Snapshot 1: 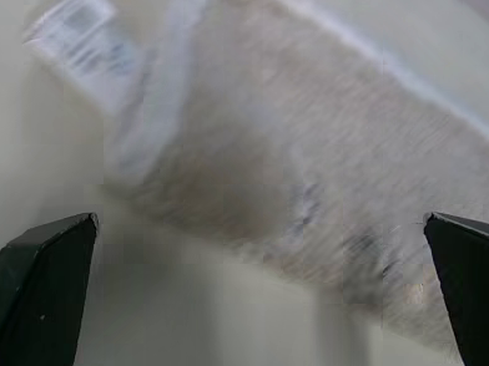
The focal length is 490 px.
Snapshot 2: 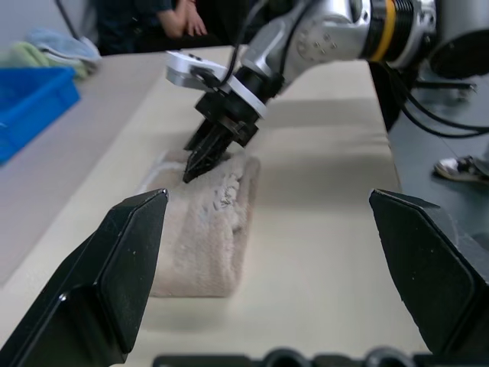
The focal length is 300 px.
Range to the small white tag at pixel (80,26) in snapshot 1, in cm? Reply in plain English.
It's about 13.3 centimeters away.

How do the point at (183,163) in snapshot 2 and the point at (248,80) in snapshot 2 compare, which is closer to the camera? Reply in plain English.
The point at (248,80) in snapshot 2.

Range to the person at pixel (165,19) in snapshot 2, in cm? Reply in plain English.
102.8 centimeters.

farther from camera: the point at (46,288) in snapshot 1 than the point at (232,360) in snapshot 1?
no

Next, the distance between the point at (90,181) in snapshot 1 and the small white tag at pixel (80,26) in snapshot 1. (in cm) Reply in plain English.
Estimated: 4.6 centimeters.

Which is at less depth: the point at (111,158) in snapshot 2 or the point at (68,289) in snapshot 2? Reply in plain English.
The point at (68,289) in snapshot 2.

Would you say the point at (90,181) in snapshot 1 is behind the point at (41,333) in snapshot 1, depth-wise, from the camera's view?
yes

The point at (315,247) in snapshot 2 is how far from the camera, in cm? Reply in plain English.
That's 26.8 centimeters.

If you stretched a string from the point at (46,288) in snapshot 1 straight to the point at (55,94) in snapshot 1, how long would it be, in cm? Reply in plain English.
6.3 centimeters or so.

